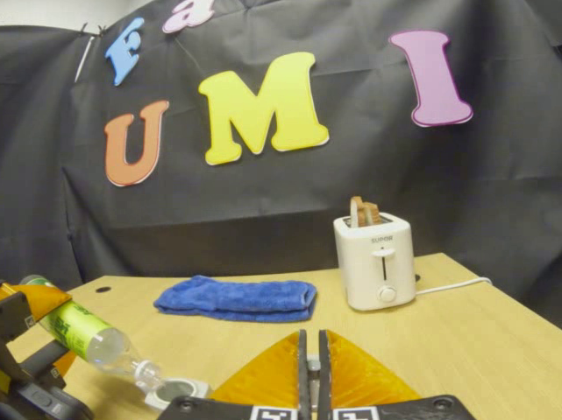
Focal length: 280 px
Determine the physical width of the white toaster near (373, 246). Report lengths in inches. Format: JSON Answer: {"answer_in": 5.0}
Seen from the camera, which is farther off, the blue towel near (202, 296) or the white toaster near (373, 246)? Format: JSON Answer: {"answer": "blue towel"}
